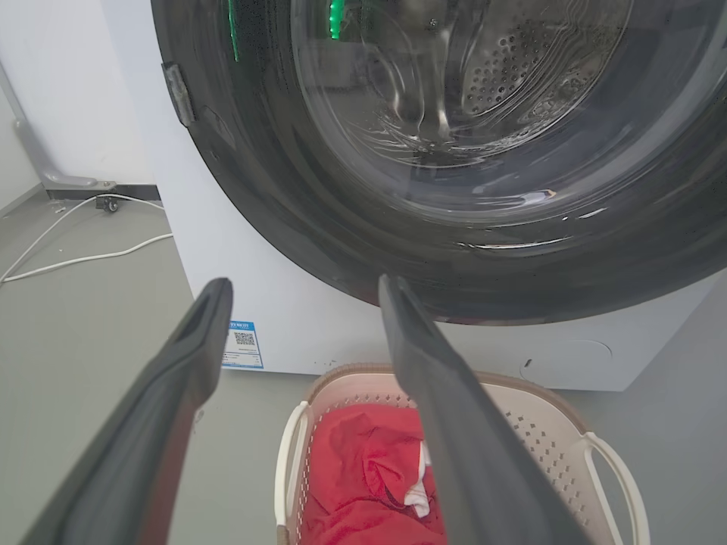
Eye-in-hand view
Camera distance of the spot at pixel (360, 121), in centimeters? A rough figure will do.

Roughly 35 centimeters.

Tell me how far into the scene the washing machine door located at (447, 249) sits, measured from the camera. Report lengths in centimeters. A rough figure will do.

Roughly 37 centimeters.

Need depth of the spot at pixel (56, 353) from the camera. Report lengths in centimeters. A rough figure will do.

Roughly 61 centimeters.

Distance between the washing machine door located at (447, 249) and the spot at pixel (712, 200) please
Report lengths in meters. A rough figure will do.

Roughly 0.21 meters.

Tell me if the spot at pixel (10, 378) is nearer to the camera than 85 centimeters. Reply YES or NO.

YES.

